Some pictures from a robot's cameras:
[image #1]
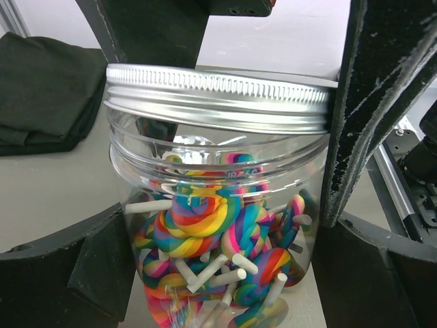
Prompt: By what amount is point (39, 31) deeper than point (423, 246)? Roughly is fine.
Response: Something like 0.49 m.

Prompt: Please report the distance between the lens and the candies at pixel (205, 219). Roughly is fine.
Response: That's 0.09 m.

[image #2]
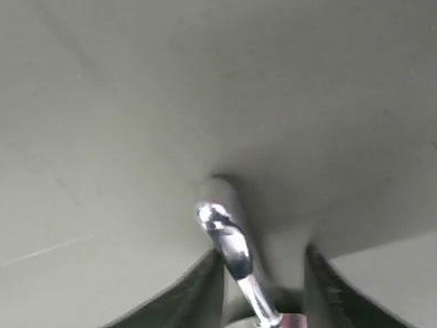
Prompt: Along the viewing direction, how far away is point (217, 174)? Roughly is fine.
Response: Looks like 0.12 m.

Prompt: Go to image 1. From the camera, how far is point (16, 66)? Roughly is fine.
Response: Depth: 0.45 m.

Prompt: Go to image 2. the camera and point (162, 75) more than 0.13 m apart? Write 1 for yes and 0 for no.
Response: 0

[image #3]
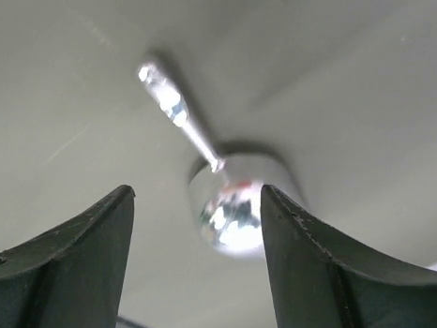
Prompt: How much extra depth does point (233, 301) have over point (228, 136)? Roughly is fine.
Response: Around 0.12 m deeper.

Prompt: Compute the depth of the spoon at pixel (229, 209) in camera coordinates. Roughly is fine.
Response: I'd say 0.19 m.

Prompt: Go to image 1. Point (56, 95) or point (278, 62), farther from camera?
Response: Point (278, 62) is deeper.

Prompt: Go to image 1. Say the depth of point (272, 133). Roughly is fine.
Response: 0.07 m from the camera.

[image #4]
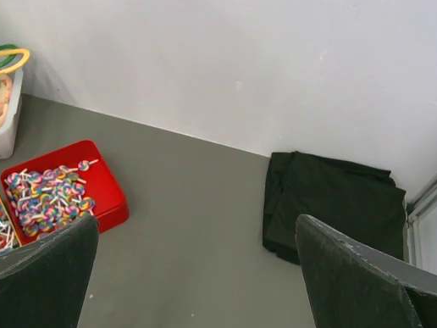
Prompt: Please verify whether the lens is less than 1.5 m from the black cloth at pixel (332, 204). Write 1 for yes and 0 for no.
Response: 1

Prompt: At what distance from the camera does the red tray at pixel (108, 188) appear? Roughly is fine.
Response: I'd estimate 0.66 m.

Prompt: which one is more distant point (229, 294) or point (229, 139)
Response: Point (229, 139) is the more distant one.

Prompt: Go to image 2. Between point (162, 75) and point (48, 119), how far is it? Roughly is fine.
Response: Around 0.03 m.

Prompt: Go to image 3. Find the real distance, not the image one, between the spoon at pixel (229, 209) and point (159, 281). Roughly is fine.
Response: roughly 0.12 m

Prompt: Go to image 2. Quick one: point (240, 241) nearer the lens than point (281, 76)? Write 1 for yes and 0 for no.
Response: 0

